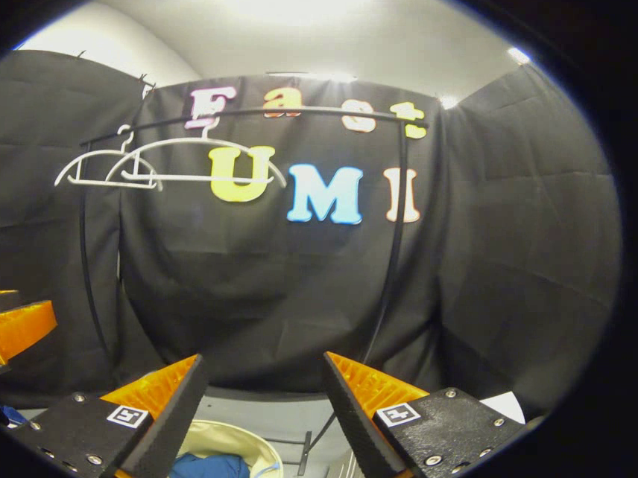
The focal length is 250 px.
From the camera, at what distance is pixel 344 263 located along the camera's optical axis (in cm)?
111.3

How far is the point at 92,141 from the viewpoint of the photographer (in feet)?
1.260

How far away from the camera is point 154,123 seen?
0.401 m

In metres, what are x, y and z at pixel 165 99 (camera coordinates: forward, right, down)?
(0.970, -0.832, -0.987)

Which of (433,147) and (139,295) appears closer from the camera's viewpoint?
(139,295)

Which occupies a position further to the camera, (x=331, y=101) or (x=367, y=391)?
(x=331, y=101)

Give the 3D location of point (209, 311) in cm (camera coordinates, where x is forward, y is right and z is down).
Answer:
(96.2, -49.3, 38.1)

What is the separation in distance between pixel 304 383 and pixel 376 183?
47.46 inches

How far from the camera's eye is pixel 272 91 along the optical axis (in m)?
1.078

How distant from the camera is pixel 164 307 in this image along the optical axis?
915 millimetres

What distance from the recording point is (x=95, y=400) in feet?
0.131

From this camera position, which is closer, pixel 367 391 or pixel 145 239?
pixel 367 391

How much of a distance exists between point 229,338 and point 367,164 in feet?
3.842

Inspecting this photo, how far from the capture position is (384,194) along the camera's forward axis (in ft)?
3.742

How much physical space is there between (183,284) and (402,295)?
108.0 cm

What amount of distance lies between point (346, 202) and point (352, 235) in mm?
181

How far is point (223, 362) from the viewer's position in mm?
942

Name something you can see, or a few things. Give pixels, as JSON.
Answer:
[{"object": "crumpled blue garment", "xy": [207, 470]}, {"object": "round cream fabric laundry hamper", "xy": [248, 444]}]
